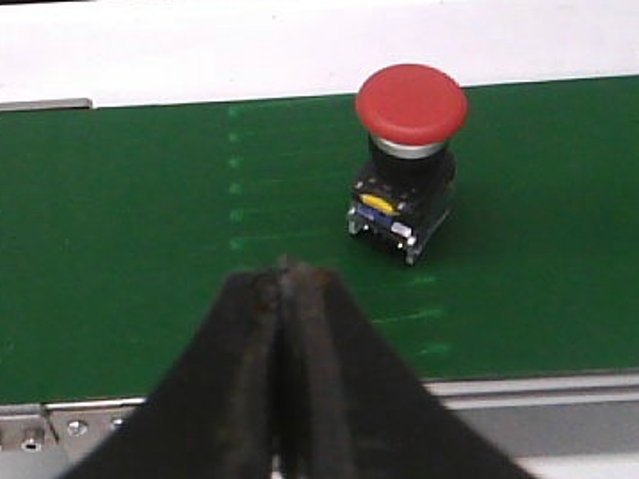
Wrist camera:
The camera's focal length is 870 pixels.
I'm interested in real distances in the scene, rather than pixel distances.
Going straight from the spot at pixel <549, 157> to the spot at pixel <168, 344> covers 181 millimetres.
From the viewpoint of this photo, the spot at pixel <168, 344> is 333 millimetres away.
From the viewpoint of this photo, the spot at pixel <629, 98> is 405 millimetres away.
Of the spot at pixel <549, 157> and the spot at pixel <97, 344>, the one nearer the lens is the spot at pixel <97, 344>.
The scene depth at the spot at pixel <422, 203> is 336 millimetres.
